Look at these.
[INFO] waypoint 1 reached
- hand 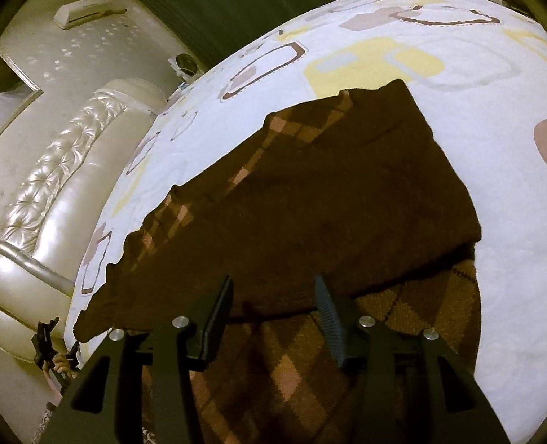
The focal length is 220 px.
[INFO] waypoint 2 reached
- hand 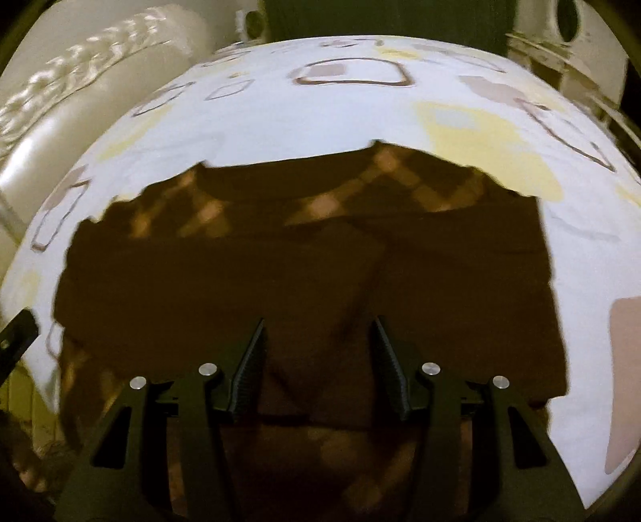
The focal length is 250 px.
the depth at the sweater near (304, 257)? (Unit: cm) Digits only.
15
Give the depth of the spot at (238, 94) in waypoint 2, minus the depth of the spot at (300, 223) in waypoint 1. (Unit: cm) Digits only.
25
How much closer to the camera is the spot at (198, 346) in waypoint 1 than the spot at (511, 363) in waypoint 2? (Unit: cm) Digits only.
3
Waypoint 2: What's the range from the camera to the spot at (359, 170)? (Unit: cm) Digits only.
19
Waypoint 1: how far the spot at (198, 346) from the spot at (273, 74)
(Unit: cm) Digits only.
46
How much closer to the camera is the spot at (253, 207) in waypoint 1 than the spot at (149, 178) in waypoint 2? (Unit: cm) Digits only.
9
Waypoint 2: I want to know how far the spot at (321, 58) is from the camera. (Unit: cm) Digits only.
50
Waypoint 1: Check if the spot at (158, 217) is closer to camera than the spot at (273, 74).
yes
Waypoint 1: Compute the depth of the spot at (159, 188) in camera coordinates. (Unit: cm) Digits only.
39
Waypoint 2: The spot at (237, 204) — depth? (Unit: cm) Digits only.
19
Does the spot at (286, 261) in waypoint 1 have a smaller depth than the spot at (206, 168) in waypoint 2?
yes
